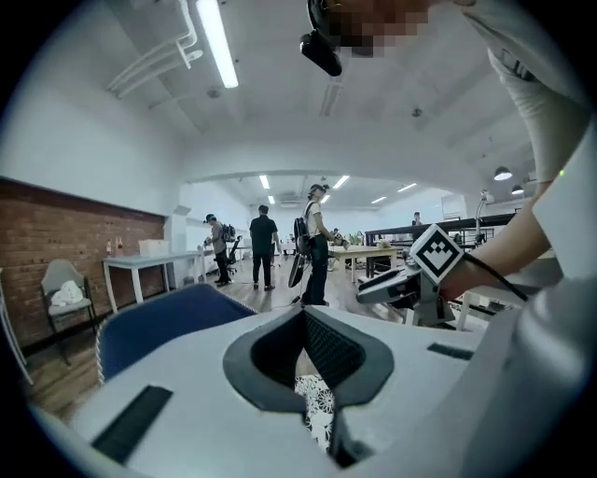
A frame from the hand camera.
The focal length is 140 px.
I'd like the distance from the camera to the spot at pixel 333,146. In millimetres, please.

2376

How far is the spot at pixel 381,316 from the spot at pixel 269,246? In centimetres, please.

214.1

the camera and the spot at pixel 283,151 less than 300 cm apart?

yes

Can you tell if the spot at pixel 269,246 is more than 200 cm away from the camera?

yes

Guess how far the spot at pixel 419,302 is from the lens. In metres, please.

0.204

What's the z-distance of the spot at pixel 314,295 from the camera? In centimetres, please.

164.2

